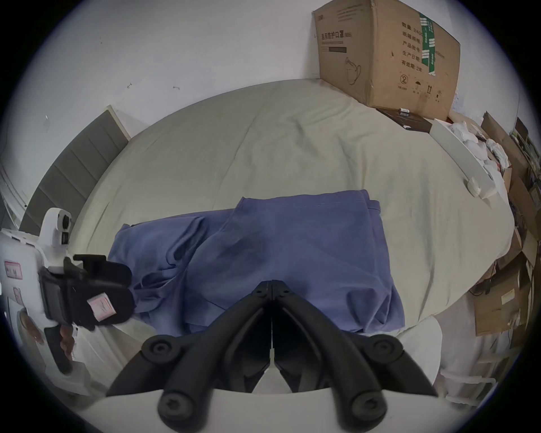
Judging from the image, how far is the spot at pixel (148,108) from the spot at pixel (152,145), in inches?
About 25.5 inches, straight-line.
Judging from the image, how far is the spot at pixel (133,218) from the spot at pixel (252,154), in inches?
About 12.1 inches, straight-line.
Judging from the image, how far is the spot at pixel (323,94) from the spot at pixel (369,148), in inches?
About 16.7 inches, straight-line.
Checking: how far is the spot at pixel (148,108) from my camera right now, in inches?
Around 29.6 inches.
At what distance from the camera does the spot at pixel (133,218) appear, in inches?
Around 11.0 inches.
What's the distance from my viewpoint to the spot at pixel (178,143), in inches?
17.1 inches or so.
distance from camera to the spot at pixel (323,94), in inches?
That's 19.7 inches.
